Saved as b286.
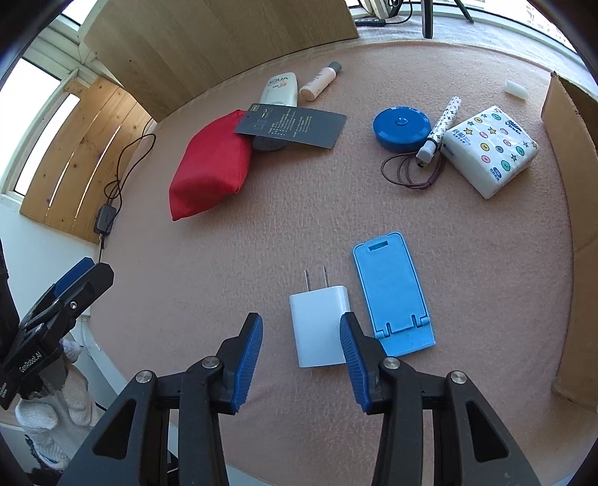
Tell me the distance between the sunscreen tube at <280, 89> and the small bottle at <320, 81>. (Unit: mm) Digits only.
48

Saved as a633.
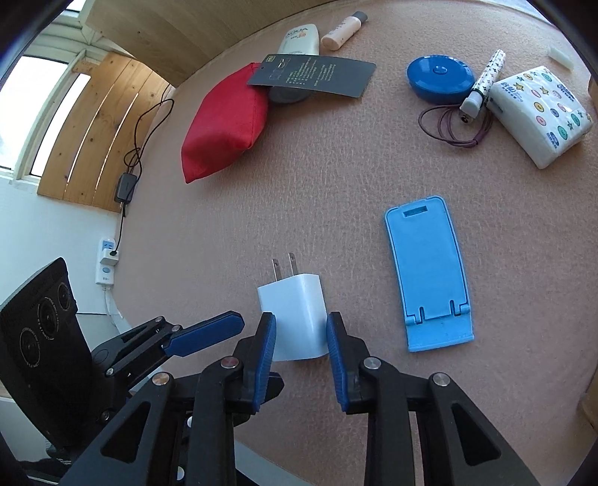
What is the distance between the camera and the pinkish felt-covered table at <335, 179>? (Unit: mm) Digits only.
152

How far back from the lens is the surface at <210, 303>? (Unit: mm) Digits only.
209

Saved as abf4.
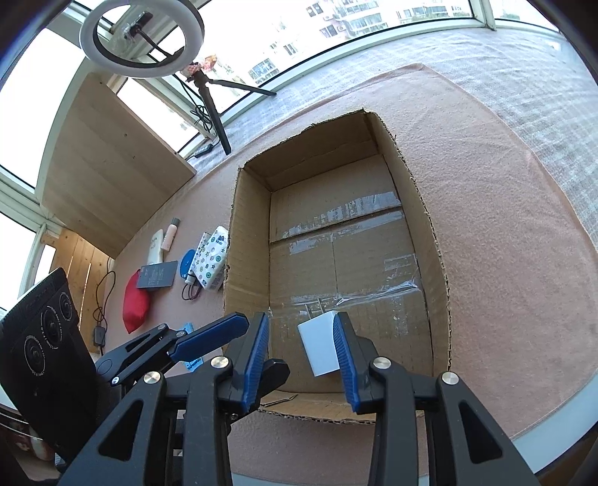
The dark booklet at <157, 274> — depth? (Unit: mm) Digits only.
382

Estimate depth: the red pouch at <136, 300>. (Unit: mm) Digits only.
361

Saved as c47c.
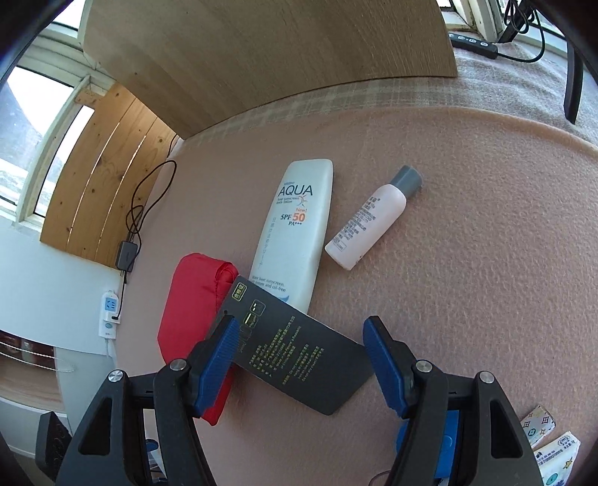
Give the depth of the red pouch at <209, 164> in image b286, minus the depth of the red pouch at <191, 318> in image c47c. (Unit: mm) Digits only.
34

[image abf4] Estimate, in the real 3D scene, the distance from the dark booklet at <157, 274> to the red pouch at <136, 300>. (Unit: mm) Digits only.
69

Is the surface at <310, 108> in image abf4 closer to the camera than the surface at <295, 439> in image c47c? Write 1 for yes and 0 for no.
0

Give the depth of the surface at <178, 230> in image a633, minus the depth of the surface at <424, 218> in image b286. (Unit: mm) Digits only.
109

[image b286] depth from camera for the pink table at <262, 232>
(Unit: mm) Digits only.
207

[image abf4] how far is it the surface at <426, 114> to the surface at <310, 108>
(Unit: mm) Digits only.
204

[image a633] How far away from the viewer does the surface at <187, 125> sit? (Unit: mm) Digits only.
309

